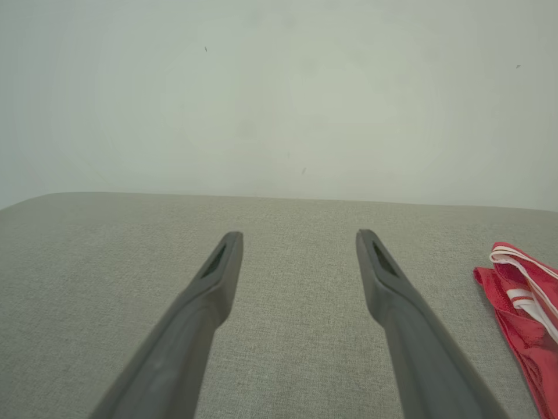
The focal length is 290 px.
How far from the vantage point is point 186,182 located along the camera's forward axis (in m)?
0.733

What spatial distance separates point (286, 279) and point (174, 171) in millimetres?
540

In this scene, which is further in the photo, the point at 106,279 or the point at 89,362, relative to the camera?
the point at 106,279

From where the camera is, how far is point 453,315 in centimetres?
22.3

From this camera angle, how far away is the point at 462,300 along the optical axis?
23.7 centimetres

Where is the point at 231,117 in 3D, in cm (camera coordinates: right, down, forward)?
(-10.0, -19.5, 63.3)

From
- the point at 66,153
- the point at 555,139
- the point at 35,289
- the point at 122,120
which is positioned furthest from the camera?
the point at 66,153

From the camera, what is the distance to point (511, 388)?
167 mm

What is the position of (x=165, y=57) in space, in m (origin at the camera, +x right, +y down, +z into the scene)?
(-0.229, -0.308, 0.624)

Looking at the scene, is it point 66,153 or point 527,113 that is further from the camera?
point 66,153

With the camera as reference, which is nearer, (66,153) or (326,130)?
(326,130)

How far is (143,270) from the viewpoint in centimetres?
31.9

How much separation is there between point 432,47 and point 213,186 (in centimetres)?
53.1

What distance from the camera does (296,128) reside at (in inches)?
23.70

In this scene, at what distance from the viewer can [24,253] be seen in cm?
37.8

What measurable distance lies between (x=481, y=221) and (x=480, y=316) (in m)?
0.200

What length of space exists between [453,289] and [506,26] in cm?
46.3

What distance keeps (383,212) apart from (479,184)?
0.925ft

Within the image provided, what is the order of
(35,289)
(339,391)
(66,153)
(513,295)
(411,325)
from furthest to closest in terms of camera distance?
(66,153) > (35,289) > (513,295) > (339,391) > (411,325)

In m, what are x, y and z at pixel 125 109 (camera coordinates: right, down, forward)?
(-0.347, -0.226, 0.699)

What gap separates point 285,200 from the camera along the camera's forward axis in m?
0.475

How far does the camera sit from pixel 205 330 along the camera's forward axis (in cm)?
7.7

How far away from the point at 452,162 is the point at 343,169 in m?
0.216
